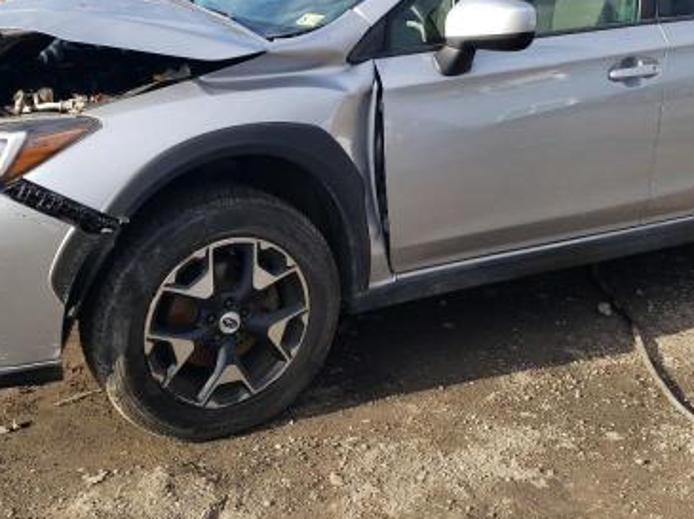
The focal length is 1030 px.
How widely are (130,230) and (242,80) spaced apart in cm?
56

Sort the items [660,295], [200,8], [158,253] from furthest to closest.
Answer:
[660,295] > [200,8] > [158,253]

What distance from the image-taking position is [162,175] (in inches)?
113

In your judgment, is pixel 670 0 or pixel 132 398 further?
pixel 670 0

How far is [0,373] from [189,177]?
2.49 feet

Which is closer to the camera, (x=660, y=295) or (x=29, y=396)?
(x=29, y=396)

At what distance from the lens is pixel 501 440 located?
3338mm

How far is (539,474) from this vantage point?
3159 mm

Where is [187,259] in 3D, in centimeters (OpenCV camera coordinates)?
(-46, 0, 299)

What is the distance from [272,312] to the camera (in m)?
3.22

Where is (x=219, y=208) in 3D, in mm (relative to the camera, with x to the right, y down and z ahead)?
(-373, -151, 3012)

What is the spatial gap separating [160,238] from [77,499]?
2.52ft

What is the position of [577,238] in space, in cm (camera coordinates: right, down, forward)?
(87, -8, 388)

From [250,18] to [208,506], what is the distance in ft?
5.34

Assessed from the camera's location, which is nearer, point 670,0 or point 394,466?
point 394,466

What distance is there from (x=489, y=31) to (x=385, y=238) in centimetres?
75

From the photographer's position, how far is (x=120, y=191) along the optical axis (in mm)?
2828

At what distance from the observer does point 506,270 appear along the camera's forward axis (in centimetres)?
370

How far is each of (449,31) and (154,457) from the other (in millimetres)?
1585

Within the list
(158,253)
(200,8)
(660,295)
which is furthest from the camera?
(660,295)

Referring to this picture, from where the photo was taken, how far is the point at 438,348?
3962 millimetres

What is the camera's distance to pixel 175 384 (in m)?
3.14

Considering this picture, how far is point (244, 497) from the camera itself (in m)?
2.99
